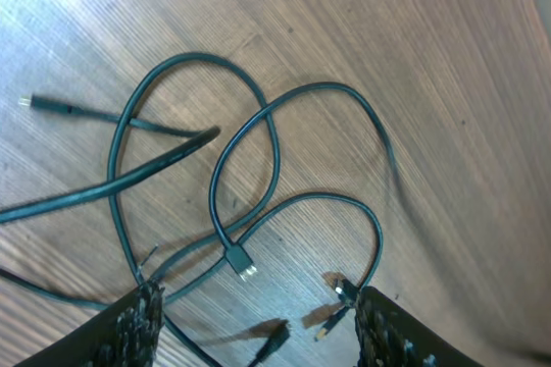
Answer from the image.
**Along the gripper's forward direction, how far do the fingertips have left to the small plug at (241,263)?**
Estimated 152 mm.

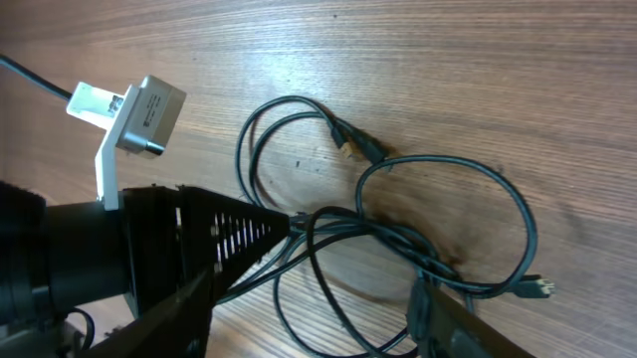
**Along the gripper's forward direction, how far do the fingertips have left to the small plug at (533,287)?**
Estimated 104 mm.

